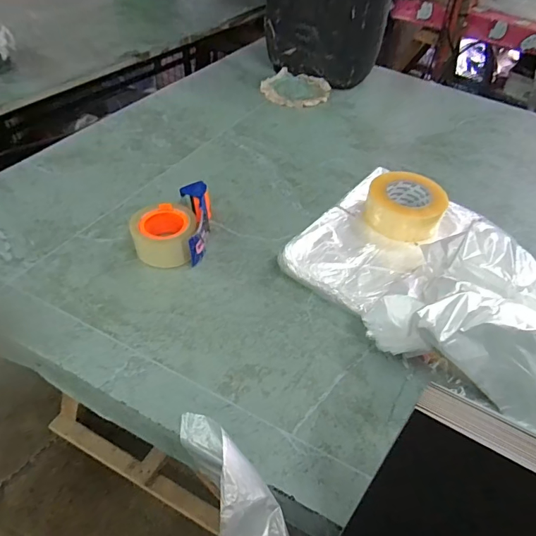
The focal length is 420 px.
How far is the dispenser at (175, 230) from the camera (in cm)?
66.7
